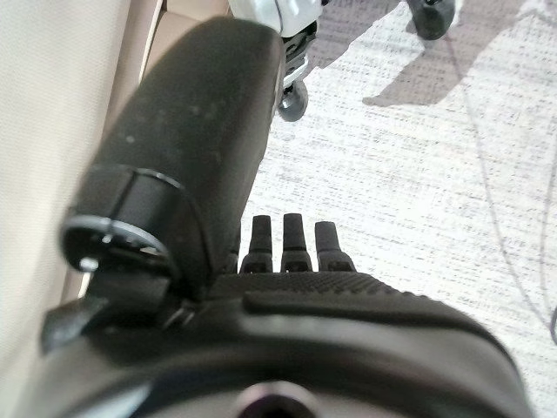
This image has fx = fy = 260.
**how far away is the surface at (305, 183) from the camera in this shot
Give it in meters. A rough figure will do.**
Approximately 0.55 m.

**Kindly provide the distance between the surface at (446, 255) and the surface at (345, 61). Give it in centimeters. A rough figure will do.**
Approximately 41 cm.

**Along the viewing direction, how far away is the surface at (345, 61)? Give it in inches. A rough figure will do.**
Approximately 20 in.

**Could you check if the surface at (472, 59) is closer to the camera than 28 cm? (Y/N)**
N.

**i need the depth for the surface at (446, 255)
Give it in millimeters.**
Approximately 500 mm.

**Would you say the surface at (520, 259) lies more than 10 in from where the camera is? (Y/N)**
Y.

